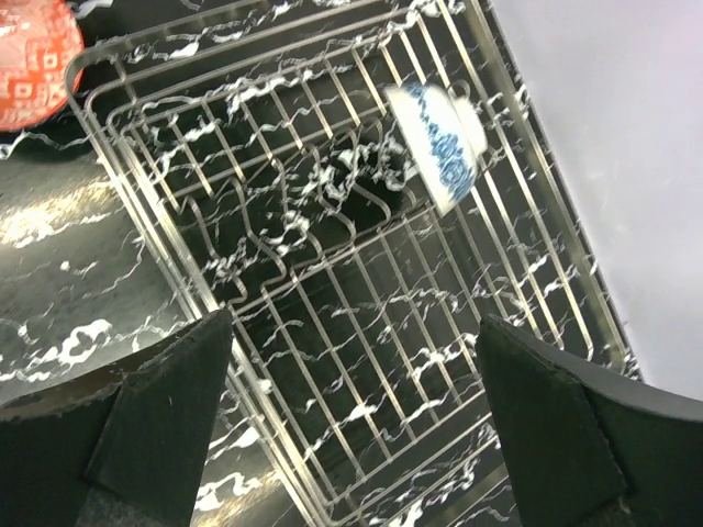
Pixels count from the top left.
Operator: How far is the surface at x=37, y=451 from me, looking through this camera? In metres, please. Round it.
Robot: About 0.06 metres.
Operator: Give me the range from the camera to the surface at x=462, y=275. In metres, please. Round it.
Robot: About 0.46 metres.
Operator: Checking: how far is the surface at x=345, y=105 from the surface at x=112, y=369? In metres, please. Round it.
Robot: About 0.38 metres.
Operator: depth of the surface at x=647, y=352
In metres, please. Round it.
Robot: About 0.54 metres.
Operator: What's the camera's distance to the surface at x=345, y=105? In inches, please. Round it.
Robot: About 17 inches.
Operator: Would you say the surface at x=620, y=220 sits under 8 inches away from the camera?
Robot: No.
